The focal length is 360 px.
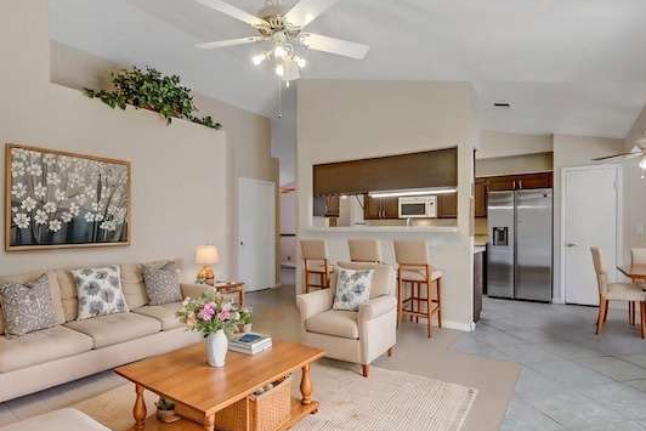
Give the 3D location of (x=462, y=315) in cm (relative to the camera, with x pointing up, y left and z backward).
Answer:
(-124, -173, -436)

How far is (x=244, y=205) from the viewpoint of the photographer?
6841mm

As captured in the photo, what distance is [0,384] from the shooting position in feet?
8.20

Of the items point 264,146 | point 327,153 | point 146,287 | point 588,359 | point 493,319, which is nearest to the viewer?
point 588,359

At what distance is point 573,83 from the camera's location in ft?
12.4

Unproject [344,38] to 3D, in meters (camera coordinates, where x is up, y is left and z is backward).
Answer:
(1.89, -0.24, -3.98)

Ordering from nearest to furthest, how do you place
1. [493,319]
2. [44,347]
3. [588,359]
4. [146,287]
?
[44,347], [588,359], [146,287], [493,319]

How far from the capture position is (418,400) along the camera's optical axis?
8.35ft

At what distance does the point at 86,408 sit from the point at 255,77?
525 cm

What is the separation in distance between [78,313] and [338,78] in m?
4.29

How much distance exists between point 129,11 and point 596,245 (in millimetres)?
7117

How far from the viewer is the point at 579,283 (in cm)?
546

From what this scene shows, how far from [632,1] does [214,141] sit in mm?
4565

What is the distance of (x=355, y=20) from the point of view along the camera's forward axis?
3.54 meters

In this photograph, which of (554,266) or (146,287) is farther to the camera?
(554,266)

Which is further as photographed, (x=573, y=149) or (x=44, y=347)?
(x=573, y=149)

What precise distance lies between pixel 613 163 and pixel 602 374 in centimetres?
372

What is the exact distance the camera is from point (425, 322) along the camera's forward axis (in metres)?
4.68

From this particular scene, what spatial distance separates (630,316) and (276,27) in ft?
17.0

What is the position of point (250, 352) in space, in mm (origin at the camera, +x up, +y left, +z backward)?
(-915, 474, -2391)

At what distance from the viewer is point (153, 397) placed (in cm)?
269

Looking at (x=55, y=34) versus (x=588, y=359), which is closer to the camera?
(x=588, y=359)

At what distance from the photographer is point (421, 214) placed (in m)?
5.40
